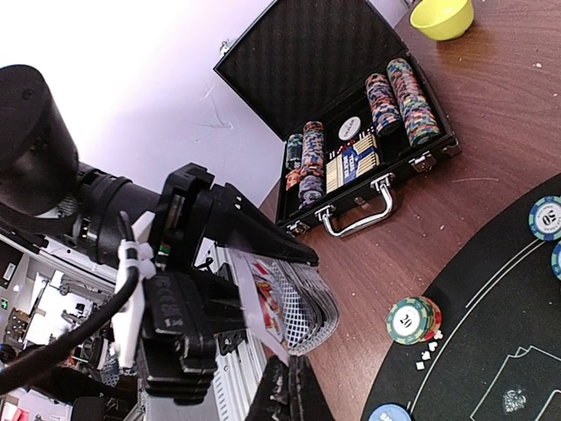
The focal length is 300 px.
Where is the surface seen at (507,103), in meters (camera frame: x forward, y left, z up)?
(0.259, -0.253, 0.119)

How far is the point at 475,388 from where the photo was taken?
17.4 cm

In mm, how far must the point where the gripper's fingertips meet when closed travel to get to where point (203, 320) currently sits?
34

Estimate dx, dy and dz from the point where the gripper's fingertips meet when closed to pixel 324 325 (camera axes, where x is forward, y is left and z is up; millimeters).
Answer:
(66, -21, -11)

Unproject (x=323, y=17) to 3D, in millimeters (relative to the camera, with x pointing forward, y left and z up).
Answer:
(412, -63, 307)

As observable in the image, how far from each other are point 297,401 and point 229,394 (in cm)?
42.9

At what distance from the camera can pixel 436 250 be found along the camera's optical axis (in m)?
0.27

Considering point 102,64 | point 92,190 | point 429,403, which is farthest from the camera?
point 102,64

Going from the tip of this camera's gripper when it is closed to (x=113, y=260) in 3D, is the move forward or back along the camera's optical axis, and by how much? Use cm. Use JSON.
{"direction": "forward", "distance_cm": 6.1}

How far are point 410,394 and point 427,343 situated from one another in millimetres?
50

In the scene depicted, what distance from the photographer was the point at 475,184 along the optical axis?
263 mm

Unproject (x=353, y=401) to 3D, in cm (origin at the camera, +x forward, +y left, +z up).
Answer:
(25.7, -7.1, -19.8)

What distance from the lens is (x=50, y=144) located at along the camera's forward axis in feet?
0.33

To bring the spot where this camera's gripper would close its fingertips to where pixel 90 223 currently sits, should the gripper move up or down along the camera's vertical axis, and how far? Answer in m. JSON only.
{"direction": "up", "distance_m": 0.046}

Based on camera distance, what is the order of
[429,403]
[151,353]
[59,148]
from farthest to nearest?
[429,403]
[59,148]
[151,353]

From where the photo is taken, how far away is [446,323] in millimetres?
225

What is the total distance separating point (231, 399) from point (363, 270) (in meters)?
0.29

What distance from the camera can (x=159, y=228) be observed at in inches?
5.77

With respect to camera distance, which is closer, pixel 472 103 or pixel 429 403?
pixel 429 403

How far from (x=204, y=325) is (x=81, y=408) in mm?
2361

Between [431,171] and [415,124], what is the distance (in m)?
0.06

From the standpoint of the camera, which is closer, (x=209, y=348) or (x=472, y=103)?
(x=209, y=348)

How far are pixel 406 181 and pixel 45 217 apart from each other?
358mm

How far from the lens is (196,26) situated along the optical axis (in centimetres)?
48.1

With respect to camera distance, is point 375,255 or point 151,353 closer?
point 151,353

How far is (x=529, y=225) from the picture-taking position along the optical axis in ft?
0.64

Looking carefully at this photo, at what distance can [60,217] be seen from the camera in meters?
0.14
